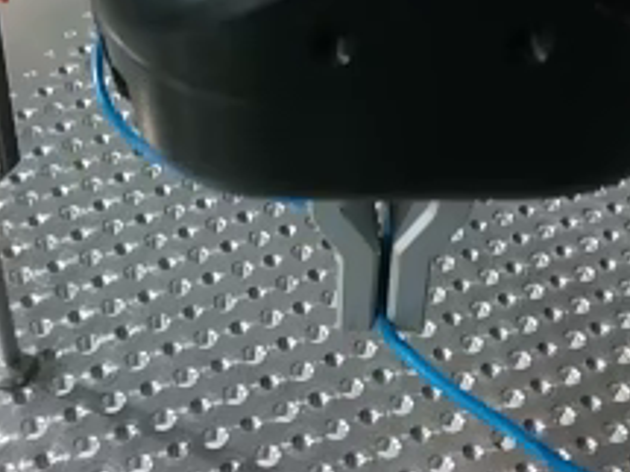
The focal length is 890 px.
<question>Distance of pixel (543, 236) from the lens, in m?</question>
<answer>0.419 m</answer>
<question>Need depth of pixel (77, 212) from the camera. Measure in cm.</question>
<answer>39.1 cm</answer>
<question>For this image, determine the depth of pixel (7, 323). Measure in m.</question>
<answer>0.307 m</answer>
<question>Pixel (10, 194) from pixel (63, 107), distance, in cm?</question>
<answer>6.5 cm</answer>
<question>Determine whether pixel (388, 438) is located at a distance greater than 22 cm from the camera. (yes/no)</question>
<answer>yes</answer>
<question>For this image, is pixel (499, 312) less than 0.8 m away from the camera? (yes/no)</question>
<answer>yes</answer>
